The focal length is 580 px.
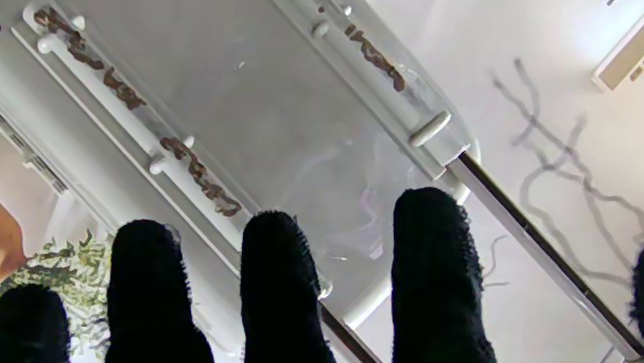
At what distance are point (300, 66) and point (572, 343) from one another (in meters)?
0.417

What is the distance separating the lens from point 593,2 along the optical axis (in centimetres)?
67.9

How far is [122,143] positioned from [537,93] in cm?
49.0

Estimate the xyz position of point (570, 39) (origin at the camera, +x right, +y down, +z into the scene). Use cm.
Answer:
(26.0, -15.0, 65.9)

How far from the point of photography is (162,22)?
11.17 inches

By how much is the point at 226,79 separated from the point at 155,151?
53mm

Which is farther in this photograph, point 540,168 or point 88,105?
point 540,168

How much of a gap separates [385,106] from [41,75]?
0.171 meters

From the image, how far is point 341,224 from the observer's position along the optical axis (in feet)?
0.982

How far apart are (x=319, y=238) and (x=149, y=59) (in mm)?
122

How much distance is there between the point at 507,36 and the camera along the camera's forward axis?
637 mm

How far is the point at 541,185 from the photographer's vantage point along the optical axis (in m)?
0.610

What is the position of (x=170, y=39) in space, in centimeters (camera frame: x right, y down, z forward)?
(-7.6, -7.0, 28.3)

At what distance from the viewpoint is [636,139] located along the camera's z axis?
65.6cm

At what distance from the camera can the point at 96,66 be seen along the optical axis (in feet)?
0.866

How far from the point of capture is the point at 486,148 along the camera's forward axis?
23.58 inches

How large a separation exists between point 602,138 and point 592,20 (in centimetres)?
13.3

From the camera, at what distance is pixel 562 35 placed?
0.657m

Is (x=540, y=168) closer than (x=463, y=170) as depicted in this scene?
No

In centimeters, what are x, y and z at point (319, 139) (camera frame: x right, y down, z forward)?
(-0.2, -2.1, 29.7)
